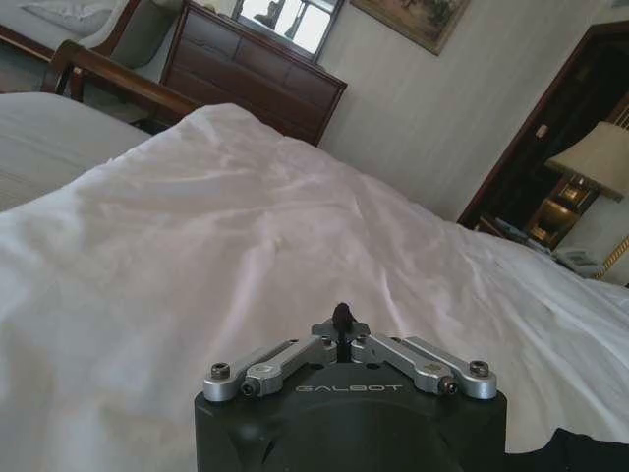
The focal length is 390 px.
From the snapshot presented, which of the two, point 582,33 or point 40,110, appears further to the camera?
point 582,33

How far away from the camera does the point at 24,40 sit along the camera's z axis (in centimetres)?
222.3

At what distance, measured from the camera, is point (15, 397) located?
21.1 cm

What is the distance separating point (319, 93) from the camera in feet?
8.735

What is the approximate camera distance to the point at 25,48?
2.238 m

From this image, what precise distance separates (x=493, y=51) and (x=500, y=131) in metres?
0.642

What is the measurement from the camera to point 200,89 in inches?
102.15

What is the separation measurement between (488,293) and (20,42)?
109.88 inches

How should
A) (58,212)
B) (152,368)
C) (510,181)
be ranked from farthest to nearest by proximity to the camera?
(510,181) > (58,212) > (152,368)

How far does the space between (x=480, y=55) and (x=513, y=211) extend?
1333mm

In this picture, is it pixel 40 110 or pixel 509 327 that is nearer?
pixel 509 327

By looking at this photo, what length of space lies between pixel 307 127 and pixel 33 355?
2.659 m

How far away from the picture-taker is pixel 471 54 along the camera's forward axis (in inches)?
120.47

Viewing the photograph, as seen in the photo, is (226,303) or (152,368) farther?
(226,303)

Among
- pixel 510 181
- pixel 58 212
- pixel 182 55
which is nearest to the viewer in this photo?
pixel 58 212

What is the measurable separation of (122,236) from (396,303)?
372mm

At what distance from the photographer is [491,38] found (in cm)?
302.0

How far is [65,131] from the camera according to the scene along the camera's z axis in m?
0.970

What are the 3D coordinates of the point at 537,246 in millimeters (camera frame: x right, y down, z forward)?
(1221, 31, 2133)

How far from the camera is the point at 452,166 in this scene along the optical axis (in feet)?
11.245

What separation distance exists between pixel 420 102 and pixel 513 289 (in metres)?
2.533

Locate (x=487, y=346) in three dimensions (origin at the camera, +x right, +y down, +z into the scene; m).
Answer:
(0.260, 0.161, 0.586)

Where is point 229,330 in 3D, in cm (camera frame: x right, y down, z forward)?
(-7.8, 8.2, 35.0)
